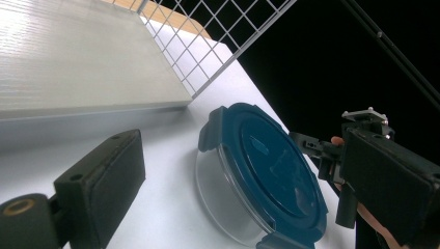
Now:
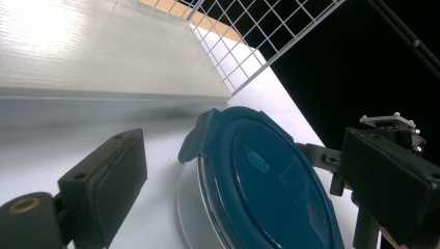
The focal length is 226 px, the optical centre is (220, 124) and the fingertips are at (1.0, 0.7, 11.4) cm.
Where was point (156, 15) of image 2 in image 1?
[95, 6]
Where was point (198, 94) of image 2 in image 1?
[155, 101]
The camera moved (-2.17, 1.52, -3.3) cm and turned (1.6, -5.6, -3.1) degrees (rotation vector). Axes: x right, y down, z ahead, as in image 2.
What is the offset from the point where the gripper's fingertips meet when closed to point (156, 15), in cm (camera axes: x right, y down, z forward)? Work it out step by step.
In image 1: (95, 6)
Lens distortion: small
Without the rotation = (95, 6) rotated by (-1.6, 5.6, 3.1) degrees = (130, 13)
Shift in x = 130 - 156 = -26 px
Pixels from centre = 130 - 220 = -90 px
Depth = (focal length * move right - pixels from centre * move ahead) / shift = (226 * (-2.17) - (-90) * (-3.3)) / (-26) = (-490.42 - 297) / (-26) = -787.42 / (-26) = 30.3 cm
Right of the camera ≈ -8.7 cm
Down from the camera ≈ -14.8 cm
From the fingertips = (right, down, depth) - fingertips = (-8.7, -14.8, 30.3) - (1.0, 0.7, 11.4) = (-9.7, -15.5, 18.9) cm
Between the fingers? no
